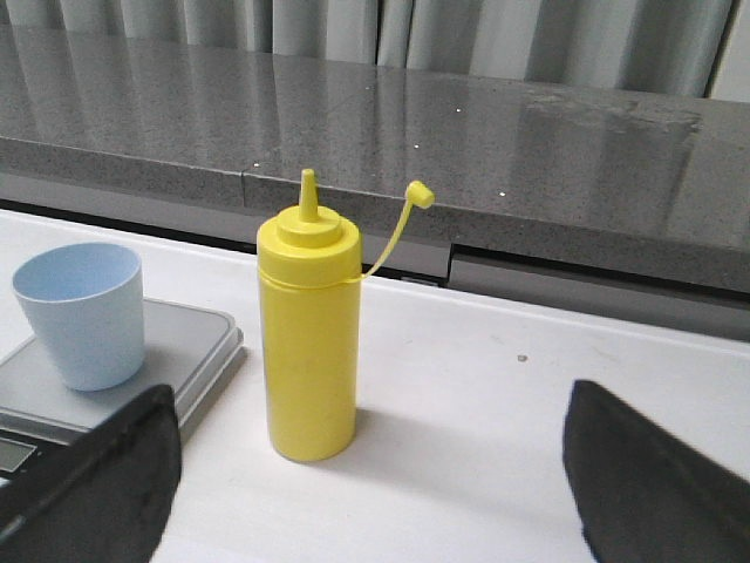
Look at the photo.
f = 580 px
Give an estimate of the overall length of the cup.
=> 10.0 centimeters
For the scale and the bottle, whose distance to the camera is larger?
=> the scale
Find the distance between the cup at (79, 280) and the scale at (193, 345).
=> 9.3 centimeters
